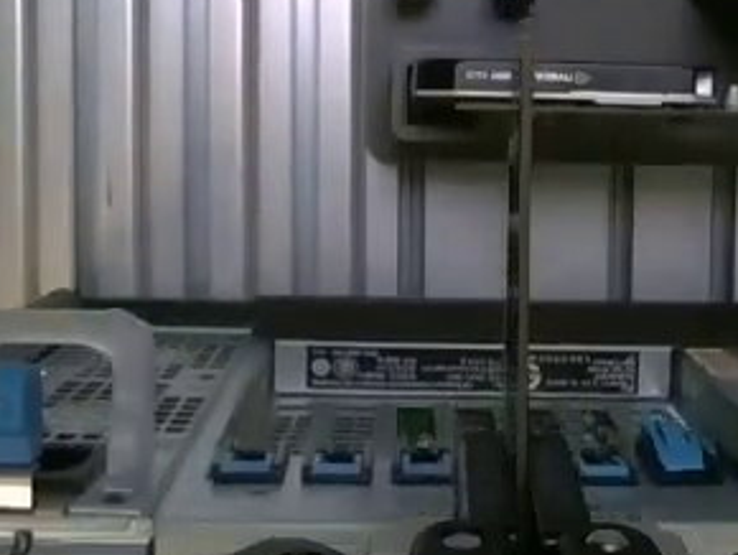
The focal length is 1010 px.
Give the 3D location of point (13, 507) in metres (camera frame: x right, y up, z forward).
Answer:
(-0.074, -0.048, 0.222)

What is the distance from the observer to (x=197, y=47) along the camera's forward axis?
36.5 cm

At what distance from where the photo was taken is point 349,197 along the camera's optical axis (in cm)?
37.5

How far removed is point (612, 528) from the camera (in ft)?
0.383

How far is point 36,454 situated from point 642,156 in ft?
0.784

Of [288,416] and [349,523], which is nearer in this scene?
[349,523]

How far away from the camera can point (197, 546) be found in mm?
216

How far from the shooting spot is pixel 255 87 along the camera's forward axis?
36.8cm

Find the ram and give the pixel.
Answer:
(517, 248)

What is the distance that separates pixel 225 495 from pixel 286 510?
16 mm

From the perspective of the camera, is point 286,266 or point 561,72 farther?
point 286,266

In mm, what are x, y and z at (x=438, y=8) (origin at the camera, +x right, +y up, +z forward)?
(25, 96, 351)

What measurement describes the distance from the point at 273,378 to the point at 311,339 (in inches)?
0.74

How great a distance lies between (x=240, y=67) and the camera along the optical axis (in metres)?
0.366

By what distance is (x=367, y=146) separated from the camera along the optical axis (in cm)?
37.1

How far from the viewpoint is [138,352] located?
24.5 cm

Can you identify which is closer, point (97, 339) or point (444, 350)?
point (97, 339)

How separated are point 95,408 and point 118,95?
0.136 meters
